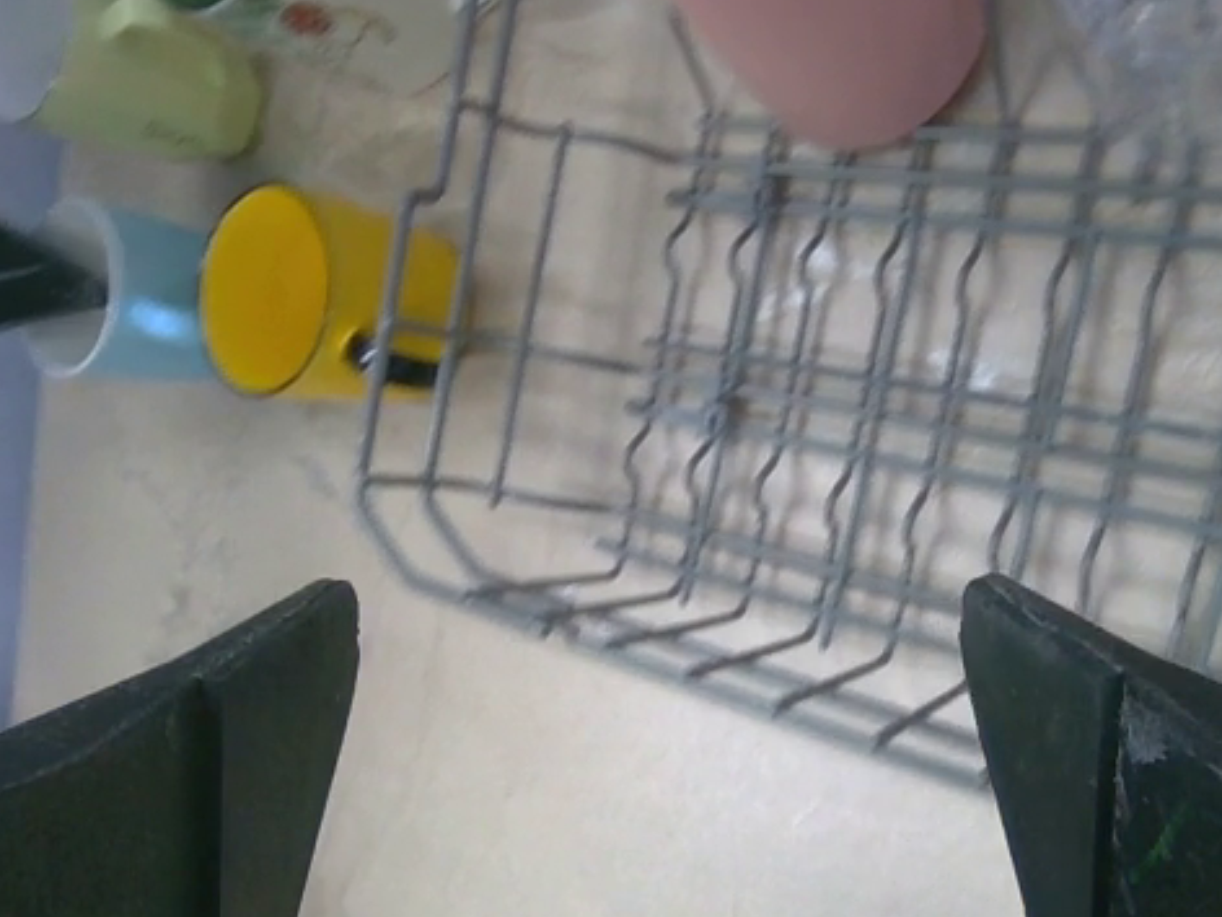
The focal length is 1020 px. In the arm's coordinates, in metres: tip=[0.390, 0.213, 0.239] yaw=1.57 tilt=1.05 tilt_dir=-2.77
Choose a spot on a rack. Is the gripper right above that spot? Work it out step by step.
Rack: pixel (855, 400)
Going straight down, the gripper lands at: (1024, 562)
Offset right in the picture ≈ -0.057 m
Offset up in the picture ≈ 0.059 m
Picture right, in the arm's axes = (cos(yaw), sin(yaw)) = (cos(1.57), sin(1.57)) = (0.001, 1.000)
Picture up, in the arm's axes = (-sin(yaw), cos(yaw)) = (-1.000, 0.001)
Move = offset right × picture right + offset up × picture up = -0.057 × (0.001, 1.000) + 0.059 × (-1.000, 0.001) = (-0.059, -0.057) m
Target = tip + move = (0.390, 0.213) + (-0.059, -0.057) = (0.331, 0.156) m
Length of the move = √((-0.059)² + (-0.057)²) = 0.082 m
Lined up (within 0.02 m)? 0.082 ≥ 0.02, so no
